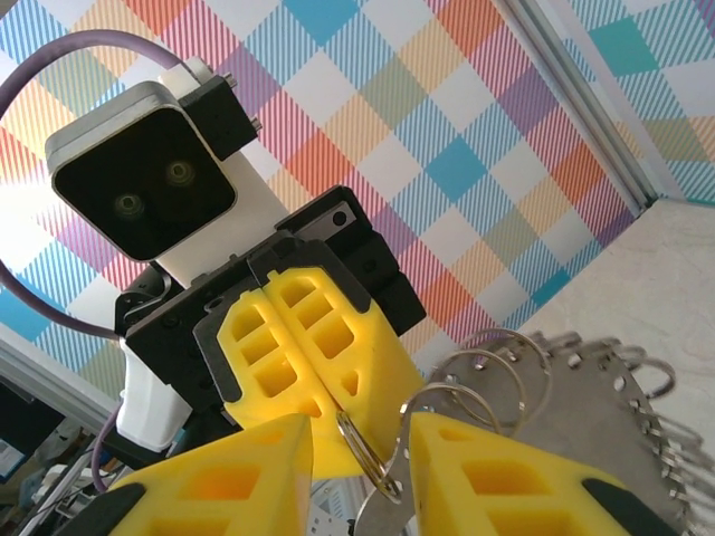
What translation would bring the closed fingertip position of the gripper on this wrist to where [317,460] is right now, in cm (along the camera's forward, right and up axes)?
(1.8, -1.0, -1.4)

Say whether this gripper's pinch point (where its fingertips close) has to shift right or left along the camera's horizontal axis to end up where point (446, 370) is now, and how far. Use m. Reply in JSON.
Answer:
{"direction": "right", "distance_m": 0.027}

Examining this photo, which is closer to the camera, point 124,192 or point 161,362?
point 124,192

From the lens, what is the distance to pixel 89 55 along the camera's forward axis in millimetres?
648

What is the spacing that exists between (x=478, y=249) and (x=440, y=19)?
0.404 m

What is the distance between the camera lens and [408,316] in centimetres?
19.3

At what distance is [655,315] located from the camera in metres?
0.639

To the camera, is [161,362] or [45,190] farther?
[45,190]

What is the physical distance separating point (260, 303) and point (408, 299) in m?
0.074

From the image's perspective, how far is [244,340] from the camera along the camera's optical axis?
132 mm

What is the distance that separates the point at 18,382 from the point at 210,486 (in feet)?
2.875

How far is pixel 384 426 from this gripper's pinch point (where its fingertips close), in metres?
0.018

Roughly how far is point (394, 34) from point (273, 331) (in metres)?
0.711

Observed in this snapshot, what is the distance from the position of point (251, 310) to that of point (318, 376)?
0.036 metres

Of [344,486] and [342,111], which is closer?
[342,111]

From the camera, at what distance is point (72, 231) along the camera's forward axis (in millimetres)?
710

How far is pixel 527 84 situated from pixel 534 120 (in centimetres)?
6.3

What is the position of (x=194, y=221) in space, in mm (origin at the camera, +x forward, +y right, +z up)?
(150, -54, 16)

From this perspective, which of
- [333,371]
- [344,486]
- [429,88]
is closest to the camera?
[333,371]

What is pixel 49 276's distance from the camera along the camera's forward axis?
2.374 ft

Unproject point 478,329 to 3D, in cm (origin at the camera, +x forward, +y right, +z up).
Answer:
(88.8, 25.6, -12.2)

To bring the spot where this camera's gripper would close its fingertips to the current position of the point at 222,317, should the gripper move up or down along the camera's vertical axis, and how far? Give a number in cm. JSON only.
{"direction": "up", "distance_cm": 1.9}

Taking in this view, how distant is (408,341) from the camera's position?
86.8 cm

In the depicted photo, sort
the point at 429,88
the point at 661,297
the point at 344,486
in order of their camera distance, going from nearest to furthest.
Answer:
the point at 661,297 < the point at 429,88 < the point at 344,486

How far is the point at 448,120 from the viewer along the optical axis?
76.2cm

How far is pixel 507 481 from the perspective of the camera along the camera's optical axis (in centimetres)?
7.1

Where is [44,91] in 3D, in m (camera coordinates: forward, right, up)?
(0.650, -0.461, 0.267)
